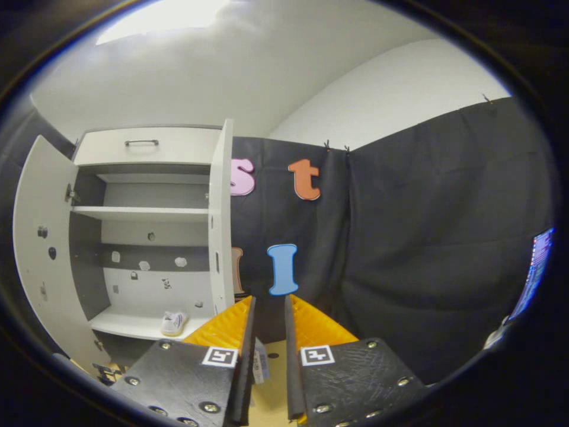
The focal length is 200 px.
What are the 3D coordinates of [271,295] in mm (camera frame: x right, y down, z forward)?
(-62, 490, 915)

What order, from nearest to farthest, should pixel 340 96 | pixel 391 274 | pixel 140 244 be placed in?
1. pixel 140 244
2. pixel 391 274
3. pixel 340 96

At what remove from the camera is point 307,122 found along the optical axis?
214.2 centimetres

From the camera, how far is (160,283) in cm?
62.5

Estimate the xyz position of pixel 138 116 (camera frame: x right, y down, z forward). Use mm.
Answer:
(-1993, -1579, 1742)

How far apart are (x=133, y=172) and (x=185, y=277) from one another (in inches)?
20.67

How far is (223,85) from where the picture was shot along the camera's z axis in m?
1.684

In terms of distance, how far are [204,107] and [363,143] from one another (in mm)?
2073

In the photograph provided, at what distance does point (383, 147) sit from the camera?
3.386ft

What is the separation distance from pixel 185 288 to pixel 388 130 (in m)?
1.729

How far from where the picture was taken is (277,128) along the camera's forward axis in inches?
111.24

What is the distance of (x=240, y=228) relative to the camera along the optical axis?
0.939 metres

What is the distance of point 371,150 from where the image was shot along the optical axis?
111.2 cm

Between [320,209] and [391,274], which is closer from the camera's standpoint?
[391,274]

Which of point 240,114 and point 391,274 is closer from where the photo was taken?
point 391,274

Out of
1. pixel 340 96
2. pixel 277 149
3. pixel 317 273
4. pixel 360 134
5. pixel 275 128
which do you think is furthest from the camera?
pixel 275 128

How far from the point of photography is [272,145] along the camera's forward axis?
1.154 meters

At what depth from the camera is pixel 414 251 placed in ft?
2.491

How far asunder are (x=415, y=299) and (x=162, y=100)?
124.43 inches

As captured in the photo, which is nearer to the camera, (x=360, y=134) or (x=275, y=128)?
(x=360, y=134)

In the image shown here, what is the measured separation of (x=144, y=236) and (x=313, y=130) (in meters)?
2.038

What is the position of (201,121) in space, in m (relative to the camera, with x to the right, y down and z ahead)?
(-1.209, -1.575, 2.330)

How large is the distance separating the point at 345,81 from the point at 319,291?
7.835ft
